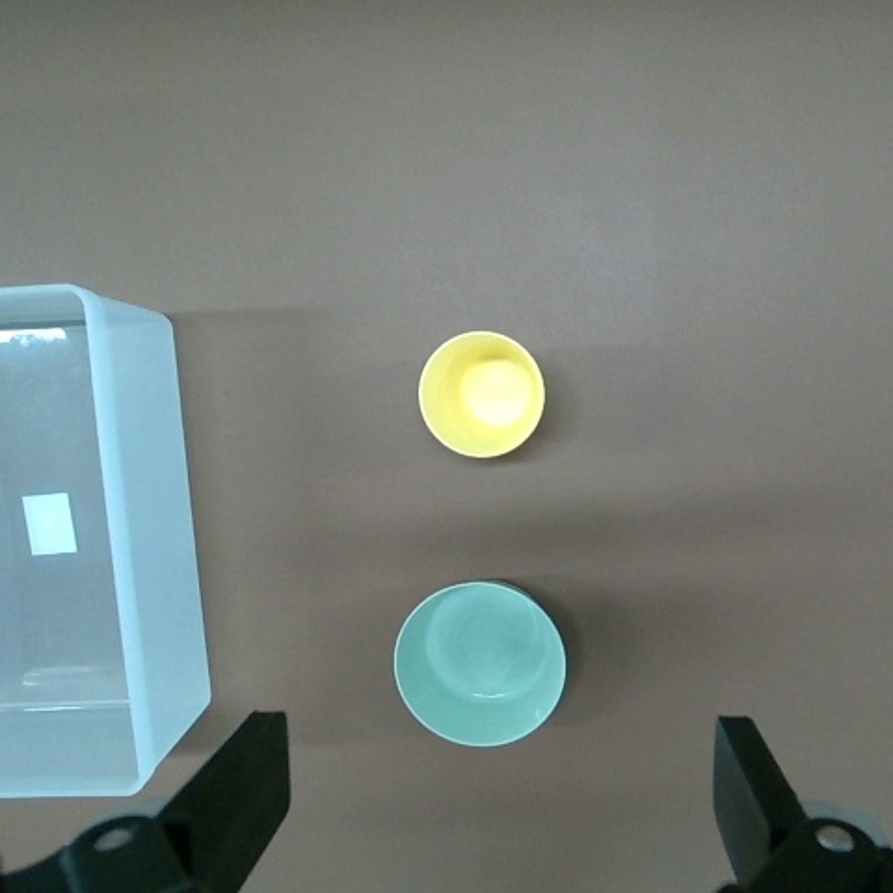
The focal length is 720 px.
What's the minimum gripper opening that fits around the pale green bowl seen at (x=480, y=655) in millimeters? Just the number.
122
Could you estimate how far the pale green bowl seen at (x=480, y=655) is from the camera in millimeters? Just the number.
547
